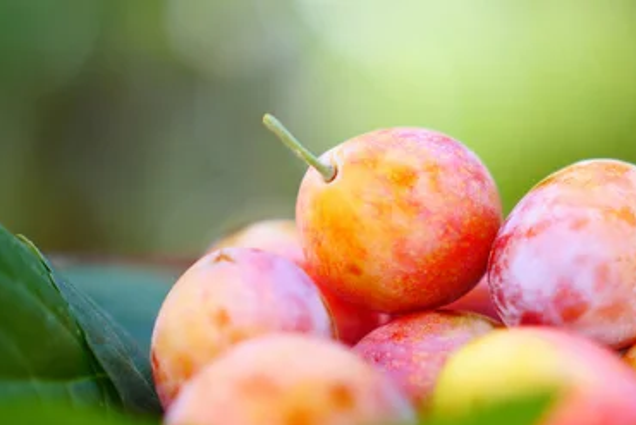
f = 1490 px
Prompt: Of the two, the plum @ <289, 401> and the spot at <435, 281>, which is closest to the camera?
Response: The plum @ <289, 401> is closer to the camera.

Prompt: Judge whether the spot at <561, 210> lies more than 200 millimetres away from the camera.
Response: yes

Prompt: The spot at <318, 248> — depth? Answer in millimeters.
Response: Depth: 296 millimetres.

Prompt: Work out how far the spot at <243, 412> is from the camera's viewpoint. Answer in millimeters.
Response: The spot at <243, 412> sits about 231 millimetres away.

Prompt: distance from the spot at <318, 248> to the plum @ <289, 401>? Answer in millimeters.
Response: roughly 71 millimetres

